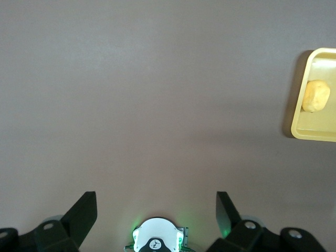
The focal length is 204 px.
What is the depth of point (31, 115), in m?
0.662
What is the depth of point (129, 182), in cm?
70.4
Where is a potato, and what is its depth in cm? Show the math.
Position in the image: (316, 96)
Endpoints: (312, 112), (320, 80)
Size in pixels = √((320 − 312)² + (112 − 80)²) = 33 px
Physical size ≈ 9.5 cm
Distance from the camera = focal length × physical size ÷ size in pixels = 204 × 9.5 ÷ 33 = 58.7 cm
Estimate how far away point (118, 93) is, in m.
0.629
